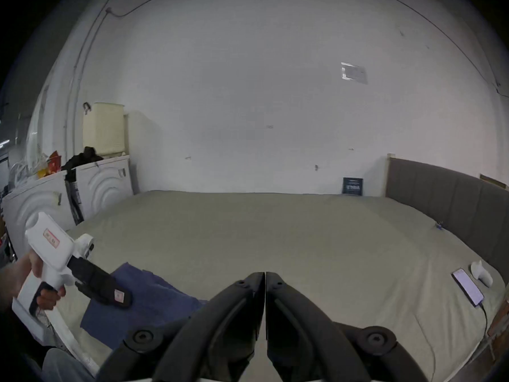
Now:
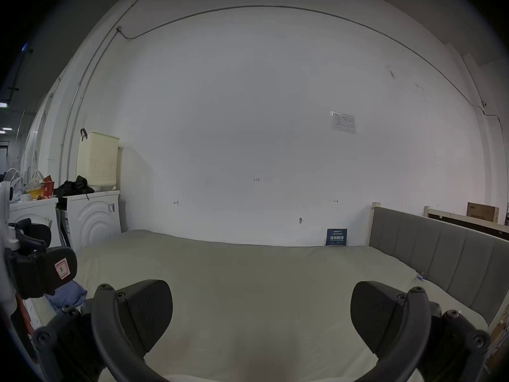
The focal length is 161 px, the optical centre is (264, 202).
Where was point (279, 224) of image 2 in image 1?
[294, 171]
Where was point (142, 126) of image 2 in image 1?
[147, 89]
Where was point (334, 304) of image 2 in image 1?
[359, 240]
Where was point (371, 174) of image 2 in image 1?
[385, 126]
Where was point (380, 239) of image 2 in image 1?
[396, 189]
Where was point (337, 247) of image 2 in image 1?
[353, 196]
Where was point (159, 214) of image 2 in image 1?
[172, 171]
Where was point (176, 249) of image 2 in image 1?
[191, 200]
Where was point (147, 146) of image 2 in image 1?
[154, 108]
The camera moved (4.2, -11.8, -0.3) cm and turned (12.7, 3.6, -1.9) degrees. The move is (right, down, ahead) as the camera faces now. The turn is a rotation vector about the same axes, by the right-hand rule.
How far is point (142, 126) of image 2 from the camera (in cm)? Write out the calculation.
Match in image 1: (147, 89)
Lens distortion: too large to triangulate
Depth ≈ 109.8 cm
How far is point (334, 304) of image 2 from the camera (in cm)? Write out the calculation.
Match in image 1: (359, 240)
Lens distortion: too large to triangulate
Depth ≈ 47.6 cm
